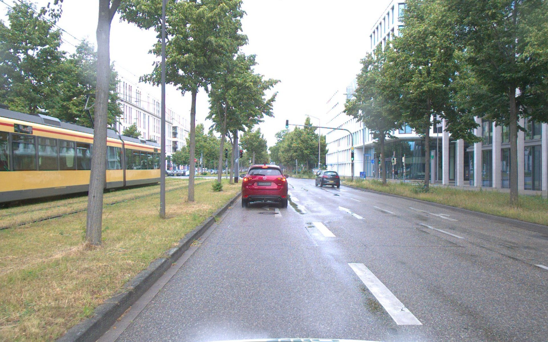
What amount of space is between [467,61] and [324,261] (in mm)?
13481

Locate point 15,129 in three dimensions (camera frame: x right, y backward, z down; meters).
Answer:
(-9.13, -16.03, -1.28)

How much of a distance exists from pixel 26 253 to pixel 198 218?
487cm

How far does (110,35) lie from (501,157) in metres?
43.6

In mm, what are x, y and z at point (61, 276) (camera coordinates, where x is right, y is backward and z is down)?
(-2638, -5608, 1255)

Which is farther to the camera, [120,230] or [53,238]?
[120,230]

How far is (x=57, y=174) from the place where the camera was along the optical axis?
19.1 m

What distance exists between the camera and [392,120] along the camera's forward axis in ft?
117

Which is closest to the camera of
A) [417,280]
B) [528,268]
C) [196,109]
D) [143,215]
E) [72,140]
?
[417,280]

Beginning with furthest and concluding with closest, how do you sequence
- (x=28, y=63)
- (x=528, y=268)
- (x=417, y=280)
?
(x=28, y=63), (x=528, y=268), (x=417, y=280)

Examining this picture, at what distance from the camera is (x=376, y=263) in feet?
24.9

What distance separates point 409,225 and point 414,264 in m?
5.79

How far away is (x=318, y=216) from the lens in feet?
49.1

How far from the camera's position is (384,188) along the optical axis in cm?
3355

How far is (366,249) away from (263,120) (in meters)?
28.6

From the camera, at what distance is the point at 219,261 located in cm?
772

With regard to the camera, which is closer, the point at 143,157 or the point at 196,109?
the point at 196,109

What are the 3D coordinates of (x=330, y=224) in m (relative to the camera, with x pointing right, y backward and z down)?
(1.48, -12.98, 1.51)

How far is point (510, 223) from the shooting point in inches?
563

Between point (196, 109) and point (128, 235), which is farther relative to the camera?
point (196, 109)

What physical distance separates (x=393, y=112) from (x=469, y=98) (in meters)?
11.7

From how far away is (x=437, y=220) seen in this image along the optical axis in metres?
14.2

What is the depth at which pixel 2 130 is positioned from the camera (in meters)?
15.3
